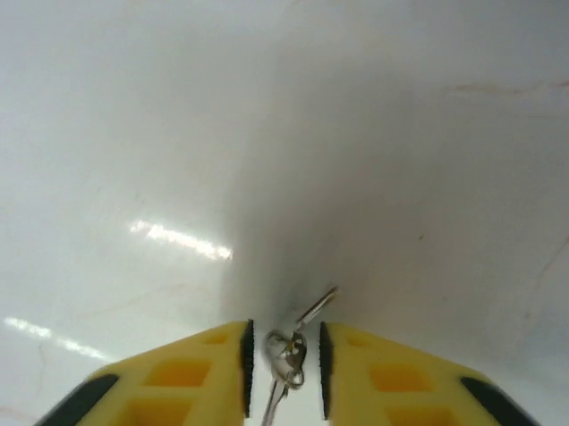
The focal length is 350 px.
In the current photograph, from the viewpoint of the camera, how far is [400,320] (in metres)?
0.097

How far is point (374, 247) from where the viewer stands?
93 millimetres

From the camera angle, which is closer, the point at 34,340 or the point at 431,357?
the point at 431,357

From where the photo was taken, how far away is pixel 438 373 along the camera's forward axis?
0.065 metres

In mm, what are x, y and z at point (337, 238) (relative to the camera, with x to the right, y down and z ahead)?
(14, 7, 94)

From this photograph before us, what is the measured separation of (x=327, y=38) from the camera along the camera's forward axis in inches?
3.22

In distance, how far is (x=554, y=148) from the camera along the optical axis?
0.080 metres

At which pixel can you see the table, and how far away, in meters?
[176, 133], 0.094 meters

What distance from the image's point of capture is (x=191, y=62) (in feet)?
0.290

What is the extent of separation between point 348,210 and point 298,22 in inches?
1.85

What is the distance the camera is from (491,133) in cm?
8.1

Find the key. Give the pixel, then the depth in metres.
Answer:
[287,355], 0.103 metres

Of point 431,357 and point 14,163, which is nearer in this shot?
point 431,357

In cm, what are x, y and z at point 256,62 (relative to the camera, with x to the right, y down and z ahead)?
(-0.7, -3.7, 8.6)

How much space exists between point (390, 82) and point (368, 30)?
0.042ft

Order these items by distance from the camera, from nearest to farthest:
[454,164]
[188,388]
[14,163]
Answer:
1. [188,388]
2. [454,164]
3. [14,163]

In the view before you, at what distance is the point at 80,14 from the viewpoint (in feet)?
0.296

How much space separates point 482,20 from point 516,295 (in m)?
0.067
